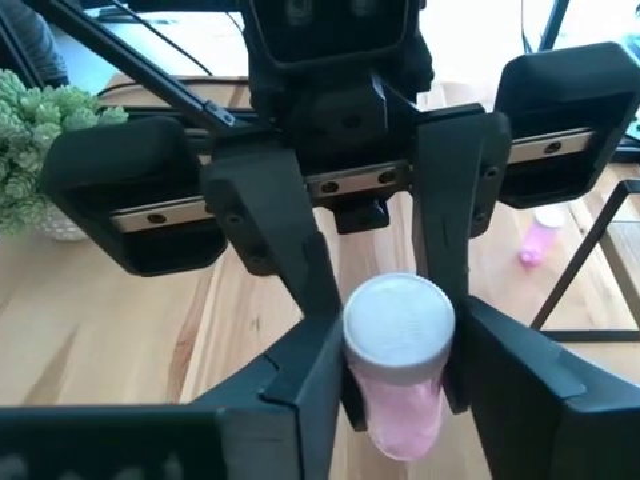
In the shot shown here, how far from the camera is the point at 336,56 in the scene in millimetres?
135

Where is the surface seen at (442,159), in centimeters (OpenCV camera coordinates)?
(3.8, -2.5, 13.1)

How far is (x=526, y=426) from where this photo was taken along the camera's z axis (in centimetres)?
6.6

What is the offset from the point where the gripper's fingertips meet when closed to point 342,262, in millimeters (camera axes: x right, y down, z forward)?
(1, 3, 320)

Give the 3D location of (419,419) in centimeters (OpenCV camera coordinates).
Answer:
(2.6, 4.8, 11.3)

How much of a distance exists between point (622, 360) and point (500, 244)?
15.0 cm

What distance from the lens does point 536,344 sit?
0.242 feet

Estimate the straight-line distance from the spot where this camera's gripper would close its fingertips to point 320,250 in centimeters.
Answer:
3.5

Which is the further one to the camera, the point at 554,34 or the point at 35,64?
the point at 554,34

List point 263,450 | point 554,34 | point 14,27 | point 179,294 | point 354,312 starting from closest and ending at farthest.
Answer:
point 263,450
point 354,312
point 179,294
point 14,27
point 554,34

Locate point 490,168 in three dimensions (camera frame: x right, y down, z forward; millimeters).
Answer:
(57, -24, 139)

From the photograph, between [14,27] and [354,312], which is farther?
[14,27]

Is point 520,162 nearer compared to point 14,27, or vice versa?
point 520,162

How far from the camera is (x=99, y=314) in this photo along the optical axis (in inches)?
15.88

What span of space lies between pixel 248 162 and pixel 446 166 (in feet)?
0.20

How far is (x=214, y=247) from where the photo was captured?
0.17 metres

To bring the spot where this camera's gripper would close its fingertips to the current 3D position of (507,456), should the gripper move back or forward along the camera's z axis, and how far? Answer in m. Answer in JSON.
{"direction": "back", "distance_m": 0.035}

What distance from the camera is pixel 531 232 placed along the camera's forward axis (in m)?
0.39

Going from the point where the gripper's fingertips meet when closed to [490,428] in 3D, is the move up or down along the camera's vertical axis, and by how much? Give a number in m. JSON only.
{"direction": "down", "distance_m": 0.018}

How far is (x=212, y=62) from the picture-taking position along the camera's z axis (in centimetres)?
68.5

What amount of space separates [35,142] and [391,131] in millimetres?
341

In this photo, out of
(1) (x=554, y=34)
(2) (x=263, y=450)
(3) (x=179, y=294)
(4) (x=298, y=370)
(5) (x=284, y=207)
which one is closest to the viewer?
(2) (x=263, y=450)

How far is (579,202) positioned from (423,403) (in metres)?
0.46

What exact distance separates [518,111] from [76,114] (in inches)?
14.92

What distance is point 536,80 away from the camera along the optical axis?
13.2 centimetres

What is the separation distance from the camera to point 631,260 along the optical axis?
9.24 inches

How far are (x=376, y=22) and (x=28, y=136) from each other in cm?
34.5
